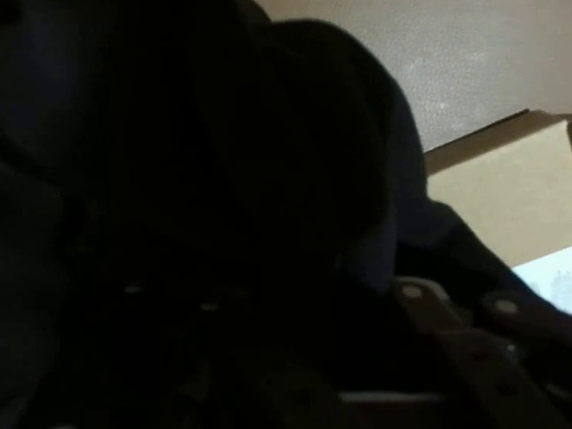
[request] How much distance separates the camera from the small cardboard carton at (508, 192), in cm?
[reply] 24.0 cm or so.
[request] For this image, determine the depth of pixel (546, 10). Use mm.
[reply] 252 mm, roughly.
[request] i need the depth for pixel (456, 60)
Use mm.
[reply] Around 257 mm.
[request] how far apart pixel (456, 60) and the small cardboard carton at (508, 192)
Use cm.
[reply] Somewhere around 6.2 cm.
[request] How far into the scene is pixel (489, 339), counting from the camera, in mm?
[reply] It's 107 mm away.
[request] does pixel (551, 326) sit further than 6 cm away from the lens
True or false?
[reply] true
